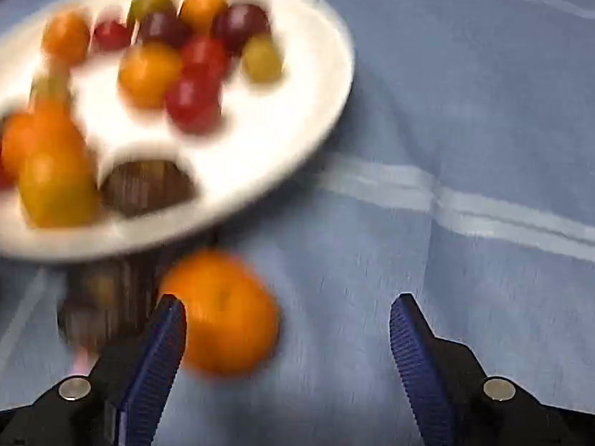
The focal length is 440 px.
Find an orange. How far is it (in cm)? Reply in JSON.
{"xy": [226, 313], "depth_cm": 14.2}
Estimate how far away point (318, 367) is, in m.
0.155
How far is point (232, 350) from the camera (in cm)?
14.0
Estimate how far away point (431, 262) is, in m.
0.184
